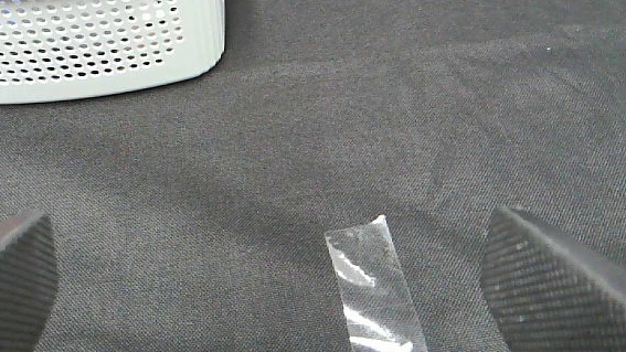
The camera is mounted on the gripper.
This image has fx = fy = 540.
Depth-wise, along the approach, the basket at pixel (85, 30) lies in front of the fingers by 29.5 centimeters.
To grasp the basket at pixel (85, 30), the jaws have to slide left.
